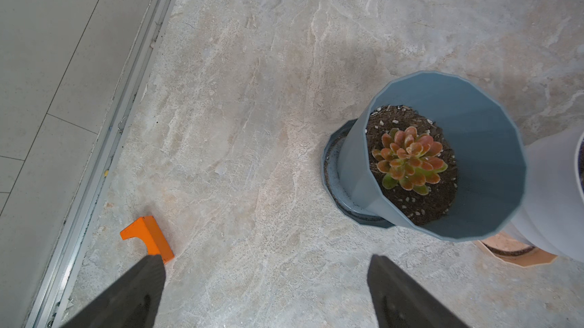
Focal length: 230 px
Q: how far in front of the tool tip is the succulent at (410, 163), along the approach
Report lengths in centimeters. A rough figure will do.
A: 12
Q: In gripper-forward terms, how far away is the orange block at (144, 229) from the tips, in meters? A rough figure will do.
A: 0.13
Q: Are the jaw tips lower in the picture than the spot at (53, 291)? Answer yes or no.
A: No.
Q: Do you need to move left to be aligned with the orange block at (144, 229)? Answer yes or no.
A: Yes.
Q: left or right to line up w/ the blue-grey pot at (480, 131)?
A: right
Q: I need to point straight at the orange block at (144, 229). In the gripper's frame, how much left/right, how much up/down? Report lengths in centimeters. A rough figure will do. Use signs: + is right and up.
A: [-14, -12]
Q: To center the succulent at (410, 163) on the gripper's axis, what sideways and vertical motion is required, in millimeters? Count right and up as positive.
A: [+140, -35]
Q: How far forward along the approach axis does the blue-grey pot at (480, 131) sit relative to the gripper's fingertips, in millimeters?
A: 138
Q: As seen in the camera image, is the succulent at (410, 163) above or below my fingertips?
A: Above.
